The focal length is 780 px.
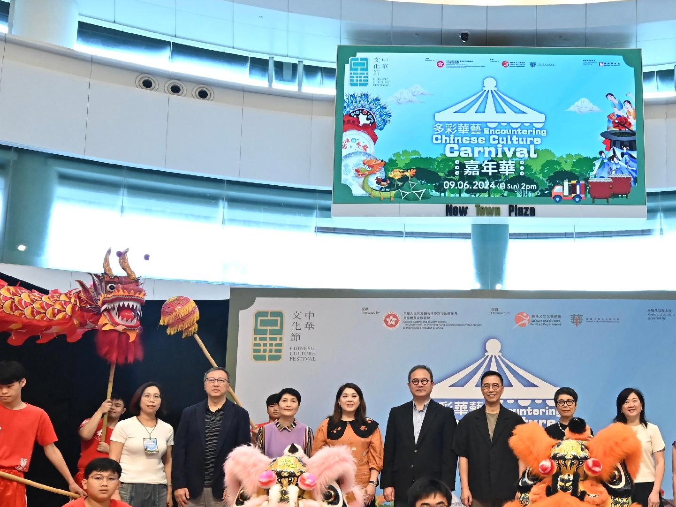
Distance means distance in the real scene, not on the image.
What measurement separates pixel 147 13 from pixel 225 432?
7.02 m

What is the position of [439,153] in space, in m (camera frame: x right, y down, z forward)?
(1.17, -1.08, 8.67)

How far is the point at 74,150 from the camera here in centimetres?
1017

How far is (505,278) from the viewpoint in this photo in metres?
10.0

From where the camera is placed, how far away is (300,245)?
1041 centimetres

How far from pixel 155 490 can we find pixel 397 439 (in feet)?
4.94

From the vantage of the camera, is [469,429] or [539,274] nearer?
[469,429]

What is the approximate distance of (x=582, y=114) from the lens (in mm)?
8481

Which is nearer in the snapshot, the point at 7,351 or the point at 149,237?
the point at 7,351

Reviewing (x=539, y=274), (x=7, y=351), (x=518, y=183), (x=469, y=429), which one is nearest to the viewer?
(x=469, y=429)

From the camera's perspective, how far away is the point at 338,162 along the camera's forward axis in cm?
883

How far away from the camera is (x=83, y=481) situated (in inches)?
175

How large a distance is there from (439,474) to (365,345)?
85.1 inches

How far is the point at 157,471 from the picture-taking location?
498 cm

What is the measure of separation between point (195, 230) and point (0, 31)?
9.81 feet

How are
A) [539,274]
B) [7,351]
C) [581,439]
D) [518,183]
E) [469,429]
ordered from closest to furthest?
[581,439], [469,429], [7,351], [518,183], [539,274]

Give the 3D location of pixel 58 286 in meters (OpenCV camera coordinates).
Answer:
(-3.17, 0.46, 10.18)

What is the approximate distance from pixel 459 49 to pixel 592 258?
3123 millimetres

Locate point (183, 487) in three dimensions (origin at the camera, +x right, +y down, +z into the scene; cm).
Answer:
(-96, 153, 526)

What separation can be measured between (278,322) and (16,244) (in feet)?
13.8

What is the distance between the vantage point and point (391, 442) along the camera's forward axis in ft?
16.6

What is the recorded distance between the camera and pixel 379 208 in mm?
8797

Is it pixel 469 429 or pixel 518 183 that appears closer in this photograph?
pixel 469 429
